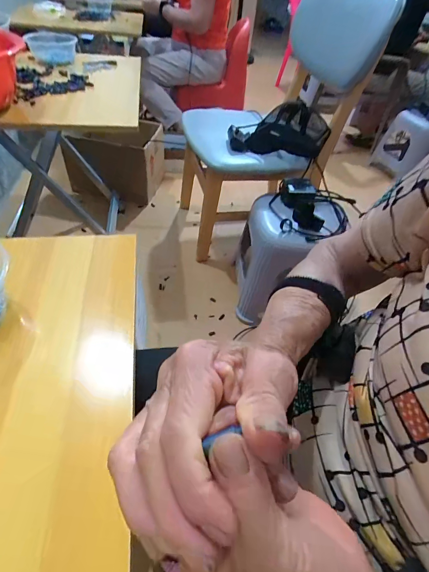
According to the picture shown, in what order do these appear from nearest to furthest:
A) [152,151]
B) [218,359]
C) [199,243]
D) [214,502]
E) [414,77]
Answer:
[214,502] < [218,359] < [199,243] < [152,151] < [414,77]

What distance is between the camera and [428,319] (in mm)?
202

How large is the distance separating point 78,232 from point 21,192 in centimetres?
34.1

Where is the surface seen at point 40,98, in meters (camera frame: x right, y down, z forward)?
(-0.416, -0.450, 0.740)

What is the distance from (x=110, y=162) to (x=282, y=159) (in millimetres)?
721

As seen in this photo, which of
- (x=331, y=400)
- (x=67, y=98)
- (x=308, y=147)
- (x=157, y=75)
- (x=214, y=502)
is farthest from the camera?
(x=157, y=75)

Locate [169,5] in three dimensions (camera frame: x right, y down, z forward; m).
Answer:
(-0.207, -1.290, 1.423)

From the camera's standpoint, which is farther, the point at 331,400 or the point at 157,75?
the point at 157,75

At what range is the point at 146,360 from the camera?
0.340 meters

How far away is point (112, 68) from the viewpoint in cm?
98.9

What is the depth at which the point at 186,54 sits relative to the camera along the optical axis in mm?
1533

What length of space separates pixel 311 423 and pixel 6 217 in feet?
4.616

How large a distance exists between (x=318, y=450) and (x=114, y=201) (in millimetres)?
1108

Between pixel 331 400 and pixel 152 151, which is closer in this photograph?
pixel 331 400

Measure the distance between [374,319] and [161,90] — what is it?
1.678m

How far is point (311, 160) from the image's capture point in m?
0.905

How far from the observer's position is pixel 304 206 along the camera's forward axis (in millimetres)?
792

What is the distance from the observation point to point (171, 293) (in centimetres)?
101.6

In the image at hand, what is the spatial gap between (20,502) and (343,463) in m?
0.259

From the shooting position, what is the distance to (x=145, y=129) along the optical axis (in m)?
1.410

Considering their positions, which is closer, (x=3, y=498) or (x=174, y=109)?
(x=3, y=498)

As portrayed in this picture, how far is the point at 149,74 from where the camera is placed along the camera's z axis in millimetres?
1606

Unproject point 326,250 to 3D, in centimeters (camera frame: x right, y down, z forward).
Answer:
(12.1, -3.8, 33.6)
